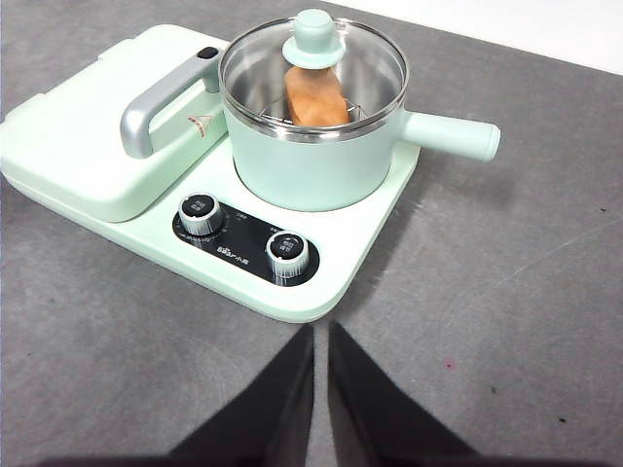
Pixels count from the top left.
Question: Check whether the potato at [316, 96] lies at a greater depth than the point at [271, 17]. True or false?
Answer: False

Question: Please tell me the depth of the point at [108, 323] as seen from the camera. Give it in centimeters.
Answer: About 37.9 cm

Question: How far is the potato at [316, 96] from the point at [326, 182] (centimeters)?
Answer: About 7.1 cm

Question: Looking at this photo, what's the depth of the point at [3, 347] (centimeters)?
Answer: About 36.2 cm

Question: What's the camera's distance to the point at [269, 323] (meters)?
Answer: About 0.382 m

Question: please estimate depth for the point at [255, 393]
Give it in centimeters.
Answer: About 8.4 cm

